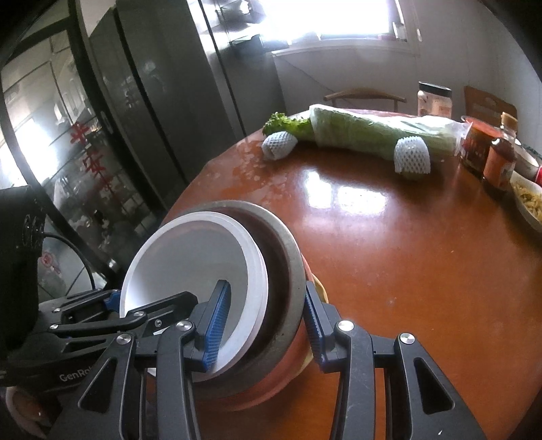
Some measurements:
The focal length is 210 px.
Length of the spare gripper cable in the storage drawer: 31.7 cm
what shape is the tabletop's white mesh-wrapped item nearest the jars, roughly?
rounded, like a short cylinder
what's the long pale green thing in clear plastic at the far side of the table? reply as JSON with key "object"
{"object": "wrapped leafy vegetable"}
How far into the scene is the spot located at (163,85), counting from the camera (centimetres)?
72.4 centimeters.
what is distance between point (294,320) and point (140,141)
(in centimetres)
145.4 centimeters.
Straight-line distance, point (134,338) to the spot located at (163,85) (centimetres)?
108.9 centimeters.
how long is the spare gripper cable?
The spare gripper cable is 31.7 cm long.
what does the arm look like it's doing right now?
gripping nested bowls
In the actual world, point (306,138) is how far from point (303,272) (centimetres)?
34.9 centimeters.
